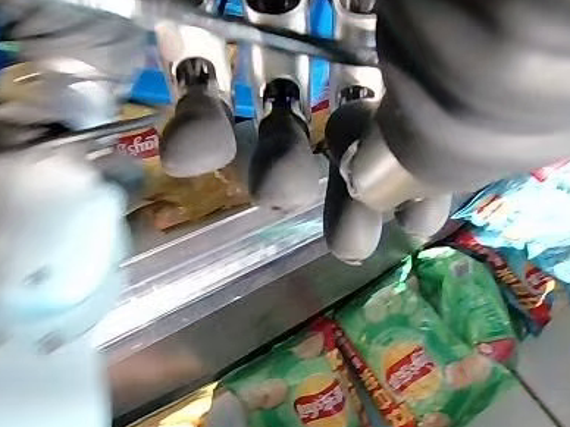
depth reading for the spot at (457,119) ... 0.066 m
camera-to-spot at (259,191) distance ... 0.123 m
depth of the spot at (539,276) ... 0.578 m
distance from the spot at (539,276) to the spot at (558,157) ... 0.585 m
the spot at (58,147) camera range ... 0.182 m
